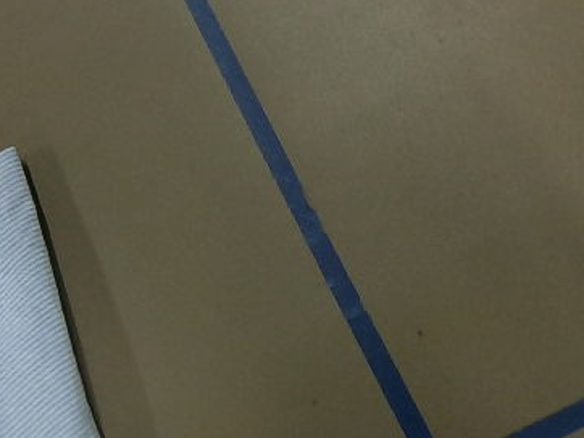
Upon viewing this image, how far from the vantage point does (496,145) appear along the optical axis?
323mm

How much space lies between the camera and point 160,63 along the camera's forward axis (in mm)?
366

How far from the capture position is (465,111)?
0.328 meters

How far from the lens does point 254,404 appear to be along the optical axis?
328 mm

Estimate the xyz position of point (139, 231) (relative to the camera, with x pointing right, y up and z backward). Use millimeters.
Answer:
(-72, -6, -354)

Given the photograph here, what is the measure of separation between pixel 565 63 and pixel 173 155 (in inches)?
7.13

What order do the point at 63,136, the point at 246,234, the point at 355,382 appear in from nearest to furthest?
the point at 355,382
the point at 246,234
the point at 63,136

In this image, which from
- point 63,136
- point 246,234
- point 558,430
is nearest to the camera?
point 558,430

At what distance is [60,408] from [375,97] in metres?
0.198

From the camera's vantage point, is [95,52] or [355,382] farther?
[95,52]

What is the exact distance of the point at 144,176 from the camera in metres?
0.358

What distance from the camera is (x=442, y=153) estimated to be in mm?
327

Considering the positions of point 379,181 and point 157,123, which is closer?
point 379,181

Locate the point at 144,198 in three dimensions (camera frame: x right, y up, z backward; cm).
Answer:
(-7.1, 1.0, -35.7)

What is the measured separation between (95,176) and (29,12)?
0.324ft

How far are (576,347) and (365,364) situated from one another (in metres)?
0.086

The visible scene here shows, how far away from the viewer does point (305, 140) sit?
1.125ft

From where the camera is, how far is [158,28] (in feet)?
1.213

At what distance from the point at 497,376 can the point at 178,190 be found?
0.544 ft

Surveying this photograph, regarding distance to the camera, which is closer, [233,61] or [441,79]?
[441,79]

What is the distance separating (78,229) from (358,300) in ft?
0.464

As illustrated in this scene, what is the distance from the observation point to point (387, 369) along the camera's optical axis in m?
0.318

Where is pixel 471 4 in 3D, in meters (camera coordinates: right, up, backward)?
(0.080, 0.096, -0.335)
